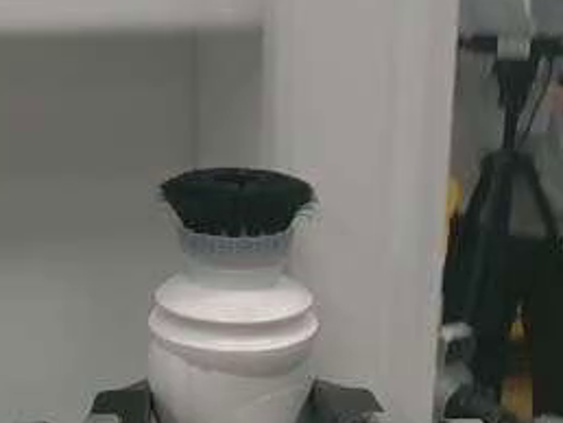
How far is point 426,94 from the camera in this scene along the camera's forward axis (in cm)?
23.0

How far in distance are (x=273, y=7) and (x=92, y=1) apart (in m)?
0.05

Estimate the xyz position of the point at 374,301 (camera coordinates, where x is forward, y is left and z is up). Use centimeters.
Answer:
(23.8, -2.5, -2.5)

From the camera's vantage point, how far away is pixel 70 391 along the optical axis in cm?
33.0

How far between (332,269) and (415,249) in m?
0.02

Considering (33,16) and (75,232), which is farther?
(75,232)

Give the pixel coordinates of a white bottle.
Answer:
(230, 360)

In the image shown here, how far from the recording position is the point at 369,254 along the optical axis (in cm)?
23.6

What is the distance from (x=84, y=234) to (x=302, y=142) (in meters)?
0.12

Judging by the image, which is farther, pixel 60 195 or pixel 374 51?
pixel 60 195

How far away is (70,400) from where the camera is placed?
331 millimetres

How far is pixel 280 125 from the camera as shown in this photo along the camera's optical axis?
22.4cm

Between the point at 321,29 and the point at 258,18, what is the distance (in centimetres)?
1.7

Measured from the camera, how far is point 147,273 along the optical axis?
33.0cm

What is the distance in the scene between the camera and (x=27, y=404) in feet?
1.07

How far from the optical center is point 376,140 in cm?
22.8

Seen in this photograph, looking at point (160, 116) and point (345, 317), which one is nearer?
point (345, 317)

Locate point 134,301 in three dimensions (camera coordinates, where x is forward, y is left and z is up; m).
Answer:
(0.330, 0.057, -0.035)
